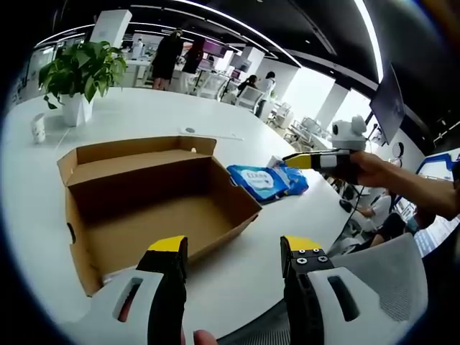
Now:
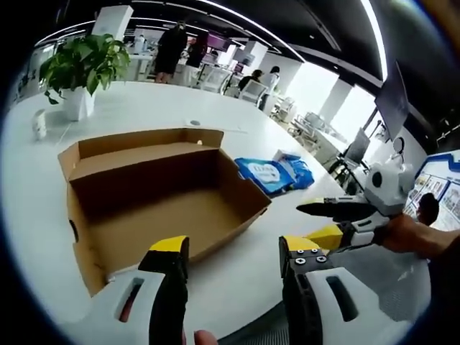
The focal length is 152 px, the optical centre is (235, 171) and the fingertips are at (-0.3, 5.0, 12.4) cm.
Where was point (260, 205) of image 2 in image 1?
[251, 212]
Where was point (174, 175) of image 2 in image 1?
[168, 182]
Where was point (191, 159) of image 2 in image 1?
[185, 167]
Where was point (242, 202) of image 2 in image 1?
[233, 208]
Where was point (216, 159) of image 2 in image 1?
[209, 167]
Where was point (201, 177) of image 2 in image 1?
[194, 184]
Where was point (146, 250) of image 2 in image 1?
[144, 250]
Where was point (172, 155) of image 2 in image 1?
[167, 163]
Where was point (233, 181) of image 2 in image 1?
[224, 188]
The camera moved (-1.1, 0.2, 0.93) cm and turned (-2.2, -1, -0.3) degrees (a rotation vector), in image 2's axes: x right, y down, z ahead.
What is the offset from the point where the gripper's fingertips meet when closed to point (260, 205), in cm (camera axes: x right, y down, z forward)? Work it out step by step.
In image 1: (251, 212)
Lens distortion: small
Without the rotation = (251, 212) rotated by (2.2, 1, 0.3) degrees = (253, 206)
Disparity in x = 253 - 260 = -7 px, too small to triangulate
Estimated depth ≈ 26.6 cm
Right of the camera ≈ 4.5 cm
Down from the camera ≈ 6.3 cm
From the fingertips = (right, down, depth) - fingertips = (4.5, 6.3, 26.6) - (-0.3, 5.0, 12.4) = (4.8, 1.3, 14.2) cm
Is that point where the fingertips would close? no
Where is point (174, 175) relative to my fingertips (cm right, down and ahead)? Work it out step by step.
In image 1: (168, 182)
Lens distortion: small
Without the rotation = (168, 182) rotated by (2.2, 1, 0.3) degrees = (171, 176)
Disparity in x = 171 - 174 = -3 px, too small to triangulate
Estimated depth ≈ 26.7 cm
Right of the camera ≈ -11.5 cm
Down from the camera ≈ 0.7 cm
From the fingertips = (right, down, depth) - fingertips = (-11.5, 0.7, 26.7) - (-0.3, 5.0, 12.4) = (-11.2, -4.3, 14.3) cm
Is that point where the fingertips would close? no
